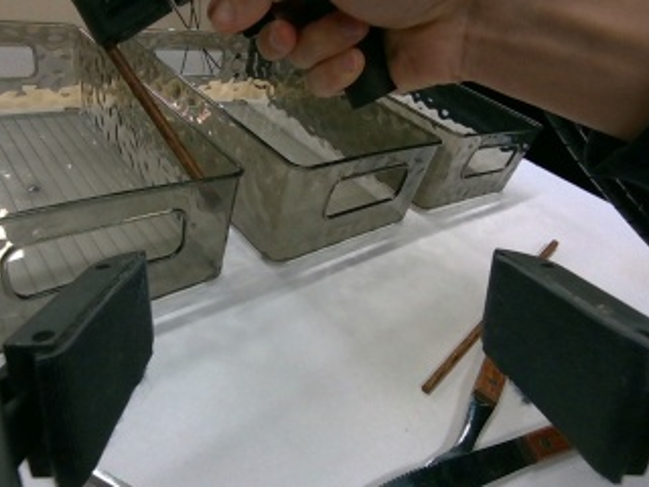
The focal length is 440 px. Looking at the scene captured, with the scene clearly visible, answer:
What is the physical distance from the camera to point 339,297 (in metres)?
0.29

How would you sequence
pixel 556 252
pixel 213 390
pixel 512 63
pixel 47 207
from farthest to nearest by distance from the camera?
pixel 556 252 → pixel 213 390 → pixel 512 63 → pixel 47 207

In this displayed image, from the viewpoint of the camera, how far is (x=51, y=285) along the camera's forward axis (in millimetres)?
227

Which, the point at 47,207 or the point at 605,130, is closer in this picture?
the point at 47,207

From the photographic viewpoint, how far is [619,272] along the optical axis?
1.382 ft

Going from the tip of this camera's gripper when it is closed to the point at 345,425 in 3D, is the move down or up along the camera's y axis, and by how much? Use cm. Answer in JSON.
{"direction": "down", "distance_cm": 8.1}

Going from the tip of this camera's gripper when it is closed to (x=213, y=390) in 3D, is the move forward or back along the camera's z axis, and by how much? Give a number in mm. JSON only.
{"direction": "forward", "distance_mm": 95}

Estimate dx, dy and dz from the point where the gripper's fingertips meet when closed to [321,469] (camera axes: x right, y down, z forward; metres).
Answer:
(-0.001, 0.092, 0.080)

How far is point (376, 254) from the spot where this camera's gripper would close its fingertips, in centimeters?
23.0

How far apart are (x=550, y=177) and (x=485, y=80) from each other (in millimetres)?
442

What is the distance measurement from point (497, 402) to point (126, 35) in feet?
0.88

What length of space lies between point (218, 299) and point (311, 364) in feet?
0.22

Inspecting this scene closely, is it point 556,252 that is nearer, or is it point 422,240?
point 422,240

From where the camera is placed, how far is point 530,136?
447 millimetres

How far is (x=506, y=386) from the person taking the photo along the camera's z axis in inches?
10.45

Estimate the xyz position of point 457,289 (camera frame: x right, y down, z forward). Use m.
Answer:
(0.096, 0.033, 0.332)

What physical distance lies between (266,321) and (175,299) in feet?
0.18

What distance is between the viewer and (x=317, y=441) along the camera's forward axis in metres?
0.20

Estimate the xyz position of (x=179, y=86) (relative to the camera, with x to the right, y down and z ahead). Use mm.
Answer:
(-108, -117, 317)

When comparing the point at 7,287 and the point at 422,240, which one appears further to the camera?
the point at 422,240

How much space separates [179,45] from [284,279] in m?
0.29

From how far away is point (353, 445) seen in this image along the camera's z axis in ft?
0.68

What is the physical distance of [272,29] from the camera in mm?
194

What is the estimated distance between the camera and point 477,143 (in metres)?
0.39

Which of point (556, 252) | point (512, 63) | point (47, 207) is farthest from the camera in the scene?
point (556, 252)

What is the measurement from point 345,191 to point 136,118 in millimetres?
169

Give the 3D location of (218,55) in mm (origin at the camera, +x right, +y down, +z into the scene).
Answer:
(-116, -203, 467)
